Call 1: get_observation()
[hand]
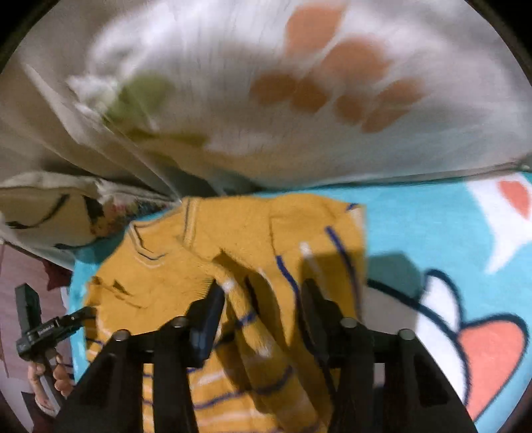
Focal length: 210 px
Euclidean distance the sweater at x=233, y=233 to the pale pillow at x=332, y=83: 148 mm
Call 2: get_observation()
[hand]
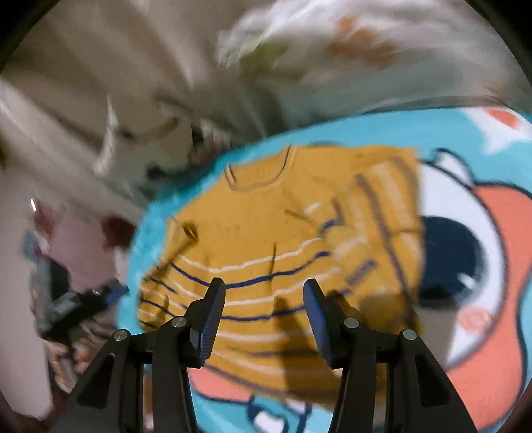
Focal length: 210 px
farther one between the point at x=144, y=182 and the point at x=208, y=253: the point at x=144, y=182
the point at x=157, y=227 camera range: 502 mm
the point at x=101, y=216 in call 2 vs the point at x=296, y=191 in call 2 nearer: the point at x=296, y=191 in call 2
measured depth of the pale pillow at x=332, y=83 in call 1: 73 mm
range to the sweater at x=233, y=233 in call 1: 188 mm
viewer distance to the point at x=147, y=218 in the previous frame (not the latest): 292 mm
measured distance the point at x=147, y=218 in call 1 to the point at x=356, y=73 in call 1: 326 mm
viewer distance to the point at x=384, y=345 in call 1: 63 mm
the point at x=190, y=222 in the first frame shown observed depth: 215 mm
